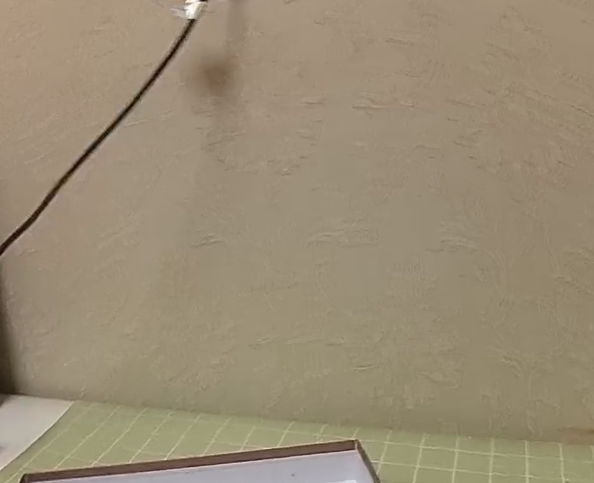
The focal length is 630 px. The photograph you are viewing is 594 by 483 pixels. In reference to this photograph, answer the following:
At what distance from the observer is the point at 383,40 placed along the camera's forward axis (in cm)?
60.5

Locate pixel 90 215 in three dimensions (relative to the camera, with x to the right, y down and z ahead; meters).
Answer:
(-0.246, -0.038, 0.731)

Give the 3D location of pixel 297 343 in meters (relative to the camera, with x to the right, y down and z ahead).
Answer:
(0.000, 0.113, 0.694)

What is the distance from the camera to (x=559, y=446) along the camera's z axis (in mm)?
597

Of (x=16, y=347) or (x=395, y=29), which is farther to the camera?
(x=16, y=347)

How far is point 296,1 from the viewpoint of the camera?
61.8 cm

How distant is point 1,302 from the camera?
0.797m

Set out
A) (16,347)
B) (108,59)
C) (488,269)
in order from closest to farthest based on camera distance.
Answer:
(488,269) < (108,59) < (16,347)

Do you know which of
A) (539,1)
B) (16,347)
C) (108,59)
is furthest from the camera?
(16,347)

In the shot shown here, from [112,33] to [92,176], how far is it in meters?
0.171

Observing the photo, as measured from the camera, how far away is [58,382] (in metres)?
0.796

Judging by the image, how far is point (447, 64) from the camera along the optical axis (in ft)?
1.944

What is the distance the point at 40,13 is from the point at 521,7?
53.7cm

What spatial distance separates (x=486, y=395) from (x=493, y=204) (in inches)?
8.15

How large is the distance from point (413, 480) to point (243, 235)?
0.313 meters

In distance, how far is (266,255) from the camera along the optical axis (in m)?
0.683

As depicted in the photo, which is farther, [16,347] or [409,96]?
[16,347]

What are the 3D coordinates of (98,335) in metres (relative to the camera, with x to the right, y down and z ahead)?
(-0.252, 0.113, 0.763)

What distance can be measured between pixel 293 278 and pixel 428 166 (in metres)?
0.188

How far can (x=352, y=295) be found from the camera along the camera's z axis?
2.186ft

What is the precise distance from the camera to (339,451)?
55.7cm

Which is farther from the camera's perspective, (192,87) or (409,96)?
(192,87)

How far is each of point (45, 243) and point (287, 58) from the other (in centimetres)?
37.9
